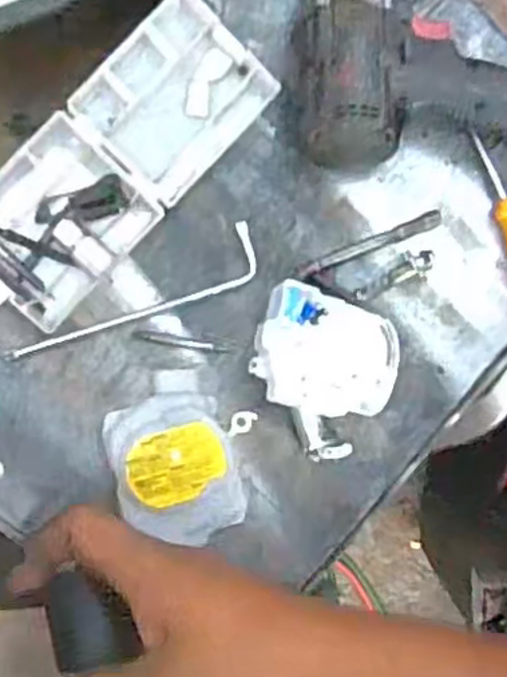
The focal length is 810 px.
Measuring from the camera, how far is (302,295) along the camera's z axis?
0.52 m

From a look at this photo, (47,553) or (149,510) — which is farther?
(149,510)

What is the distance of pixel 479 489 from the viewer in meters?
1.17

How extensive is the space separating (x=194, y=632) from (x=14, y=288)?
0.28m

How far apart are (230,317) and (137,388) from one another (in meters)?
0.08

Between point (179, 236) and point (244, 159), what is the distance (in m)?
0.07

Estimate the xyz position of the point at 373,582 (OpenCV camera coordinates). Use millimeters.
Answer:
(218, 444, 1415)

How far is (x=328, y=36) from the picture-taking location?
518 mm

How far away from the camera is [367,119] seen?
515 mm

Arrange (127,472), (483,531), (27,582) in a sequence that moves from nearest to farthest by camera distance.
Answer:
(27,582) → (127,472) → (483,531)

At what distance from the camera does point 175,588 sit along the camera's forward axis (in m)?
0.33

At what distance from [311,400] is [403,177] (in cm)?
17.0

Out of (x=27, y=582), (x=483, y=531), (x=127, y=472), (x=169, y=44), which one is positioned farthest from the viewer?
(x=483, y=531)

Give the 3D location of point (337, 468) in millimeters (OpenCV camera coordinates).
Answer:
(58, 90, 547)

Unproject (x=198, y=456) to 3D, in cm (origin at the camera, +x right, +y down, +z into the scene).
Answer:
(-3.4, 7.4, 50.3)

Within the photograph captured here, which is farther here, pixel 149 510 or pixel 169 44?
pixel 169 44

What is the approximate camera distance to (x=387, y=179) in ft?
1.87

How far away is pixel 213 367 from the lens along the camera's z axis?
55.2 cm

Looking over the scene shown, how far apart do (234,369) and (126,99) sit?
0.595 feet

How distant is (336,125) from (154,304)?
16.2cm

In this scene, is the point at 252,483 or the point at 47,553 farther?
the point at 252,483

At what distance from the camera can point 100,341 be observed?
21.39 inches

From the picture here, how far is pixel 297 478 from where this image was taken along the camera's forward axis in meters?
0.55
